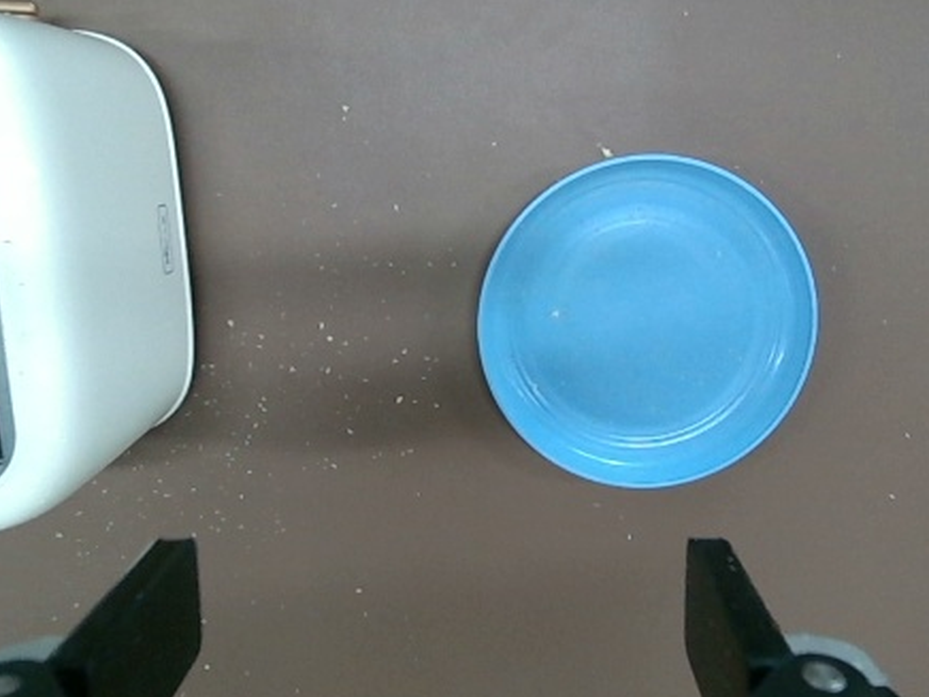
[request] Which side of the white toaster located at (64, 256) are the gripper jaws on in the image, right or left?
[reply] right
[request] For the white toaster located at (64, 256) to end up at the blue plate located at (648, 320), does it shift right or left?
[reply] right
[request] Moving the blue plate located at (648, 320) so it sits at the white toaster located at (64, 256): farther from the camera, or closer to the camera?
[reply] closer
